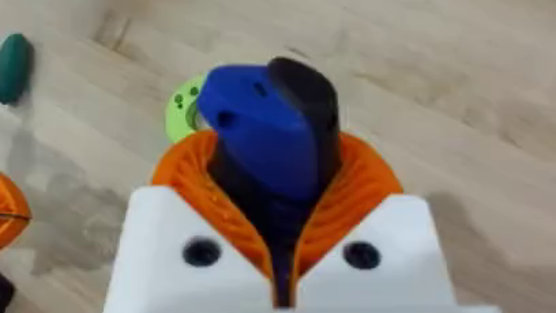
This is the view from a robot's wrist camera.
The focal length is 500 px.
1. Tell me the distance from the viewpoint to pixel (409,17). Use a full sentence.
The distance from the camera to pixel (409,17) comes out to 503 millimeters.
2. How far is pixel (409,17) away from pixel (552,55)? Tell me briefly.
Between pixel (409,17) and pixel (552,55), the distance is 136 millimeters.
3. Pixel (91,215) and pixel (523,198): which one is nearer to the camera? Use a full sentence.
Comparing pixel (91,215) with pixel (523,198), the nearer to the camera is pixel (523,198).
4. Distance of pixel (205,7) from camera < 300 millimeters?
no
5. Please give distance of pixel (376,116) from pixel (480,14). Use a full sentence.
The vector from pixel (376,116) to pixel (480,14) has a length of 142 millimeters.
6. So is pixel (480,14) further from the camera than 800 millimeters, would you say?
no
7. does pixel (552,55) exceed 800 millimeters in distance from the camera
no
